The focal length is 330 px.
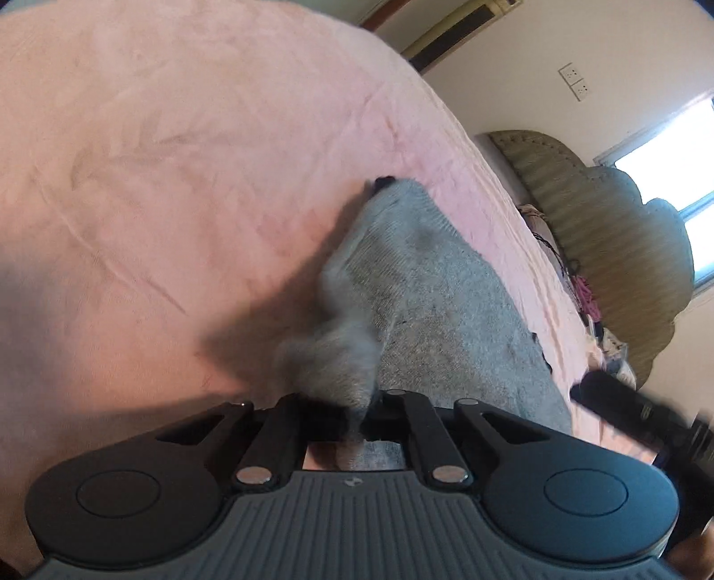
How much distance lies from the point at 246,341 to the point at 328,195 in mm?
124

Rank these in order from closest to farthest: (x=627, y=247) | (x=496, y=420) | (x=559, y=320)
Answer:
1. (x=496, y=420)
2. (x=559, y=320)
3. (x=627, y=247)

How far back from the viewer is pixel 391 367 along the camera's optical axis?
15.8 cm

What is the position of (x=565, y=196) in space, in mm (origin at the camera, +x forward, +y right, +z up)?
(1294, 992, 478)

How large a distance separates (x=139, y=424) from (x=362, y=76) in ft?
1.467

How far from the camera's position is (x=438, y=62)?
3.453ft

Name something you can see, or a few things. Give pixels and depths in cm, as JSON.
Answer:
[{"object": "padded headboard", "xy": [616, 250], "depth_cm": 130.8}, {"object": "sweater", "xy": [446, 321], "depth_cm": 19.5}, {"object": "pink bed cover", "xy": [179, 179], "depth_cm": 13.6}]

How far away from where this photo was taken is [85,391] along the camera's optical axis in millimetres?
79

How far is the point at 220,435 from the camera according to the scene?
0.075m

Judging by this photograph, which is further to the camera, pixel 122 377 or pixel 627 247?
pixel 627 247

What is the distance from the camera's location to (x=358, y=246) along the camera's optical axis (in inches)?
7.04

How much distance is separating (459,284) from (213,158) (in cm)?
17.1

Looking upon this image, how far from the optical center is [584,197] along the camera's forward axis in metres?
1.254

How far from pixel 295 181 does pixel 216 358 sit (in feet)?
0.410

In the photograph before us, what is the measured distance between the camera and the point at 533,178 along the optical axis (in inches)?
51.78

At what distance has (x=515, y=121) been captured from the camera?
1211mm

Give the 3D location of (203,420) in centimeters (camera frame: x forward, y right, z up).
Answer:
(8.2, -4.1, -3.4)

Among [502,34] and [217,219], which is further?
[502,34]
